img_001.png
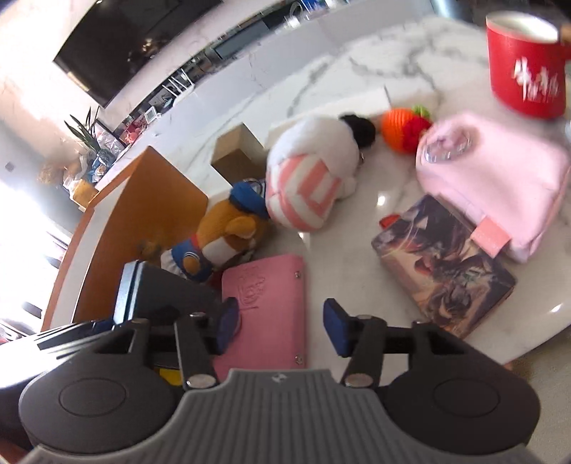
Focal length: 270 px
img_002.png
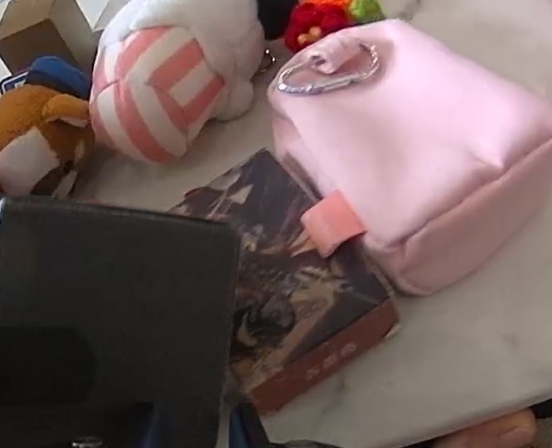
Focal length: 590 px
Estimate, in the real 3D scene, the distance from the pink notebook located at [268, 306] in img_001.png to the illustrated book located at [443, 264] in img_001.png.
Approx. 0.124 m.
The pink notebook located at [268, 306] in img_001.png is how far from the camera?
Approx. 0.192 m.
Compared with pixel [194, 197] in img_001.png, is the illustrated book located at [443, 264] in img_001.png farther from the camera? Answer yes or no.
No.
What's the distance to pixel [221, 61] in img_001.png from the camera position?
Approx. 1.513 m.
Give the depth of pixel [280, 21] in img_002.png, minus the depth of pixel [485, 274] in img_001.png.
0.162 m.
